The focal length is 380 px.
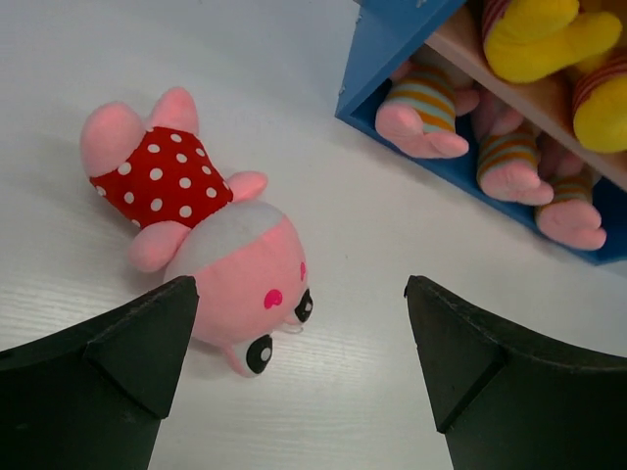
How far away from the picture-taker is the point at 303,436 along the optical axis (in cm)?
31.1

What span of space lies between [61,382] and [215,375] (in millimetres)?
234

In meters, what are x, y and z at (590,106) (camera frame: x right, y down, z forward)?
(0.251, -0.123, 0.347)

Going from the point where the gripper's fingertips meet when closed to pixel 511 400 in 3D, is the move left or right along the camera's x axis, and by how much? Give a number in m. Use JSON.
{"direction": "right", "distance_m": 0.043}

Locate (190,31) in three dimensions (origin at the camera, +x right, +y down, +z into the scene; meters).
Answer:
(-0.121, -0.201, 0.366)

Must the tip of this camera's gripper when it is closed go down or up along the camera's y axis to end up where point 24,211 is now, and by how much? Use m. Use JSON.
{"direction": "up", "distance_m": 0.037}

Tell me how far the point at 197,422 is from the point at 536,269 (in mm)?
484

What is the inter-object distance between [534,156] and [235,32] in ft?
1.201

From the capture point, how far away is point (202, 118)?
0.347m

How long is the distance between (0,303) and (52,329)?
3.4cm

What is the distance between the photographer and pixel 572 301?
560 mm

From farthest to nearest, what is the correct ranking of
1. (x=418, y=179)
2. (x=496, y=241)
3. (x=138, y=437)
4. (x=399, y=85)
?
(x=496, y=241)
(x=418, y=179)
(x=399, y=85)
(x=138, y=437)

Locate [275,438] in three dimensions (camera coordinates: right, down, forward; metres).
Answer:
(-0.032, 0.155, 0.300)

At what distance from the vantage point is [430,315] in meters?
0.120

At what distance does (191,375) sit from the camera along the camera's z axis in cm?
28.3

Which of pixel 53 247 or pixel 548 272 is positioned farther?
pixel 548 272

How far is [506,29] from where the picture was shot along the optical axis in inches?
11.94

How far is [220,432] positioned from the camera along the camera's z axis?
0.923ft

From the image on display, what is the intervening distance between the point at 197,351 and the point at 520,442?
0.257 metres

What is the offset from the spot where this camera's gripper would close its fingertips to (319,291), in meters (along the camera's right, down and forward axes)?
(0.009, 0.031, 0.207)

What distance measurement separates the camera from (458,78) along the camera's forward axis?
417 millimetres

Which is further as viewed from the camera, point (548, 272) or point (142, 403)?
point (548, 272)

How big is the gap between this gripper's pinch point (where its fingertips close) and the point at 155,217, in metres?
0.144

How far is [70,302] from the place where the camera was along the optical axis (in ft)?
0.848

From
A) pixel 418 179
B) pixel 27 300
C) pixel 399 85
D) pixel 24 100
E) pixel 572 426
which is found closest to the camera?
pixel 572 426

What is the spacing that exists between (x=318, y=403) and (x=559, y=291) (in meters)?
0.422

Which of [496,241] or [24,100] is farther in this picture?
[496,241]
